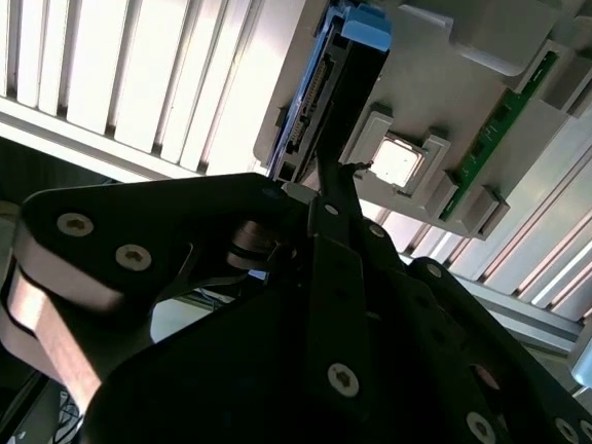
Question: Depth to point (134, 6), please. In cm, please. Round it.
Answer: 28 centimeters

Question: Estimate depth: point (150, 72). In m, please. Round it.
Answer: 0.30 meters

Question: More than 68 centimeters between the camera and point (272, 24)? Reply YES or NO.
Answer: NO

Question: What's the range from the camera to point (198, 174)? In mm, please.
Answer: 346 millimeters

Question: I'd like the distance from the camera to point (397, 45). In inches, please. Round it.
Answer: 11 inches

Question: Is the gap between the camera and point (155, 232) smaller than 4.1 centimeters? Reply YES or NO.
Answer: NO

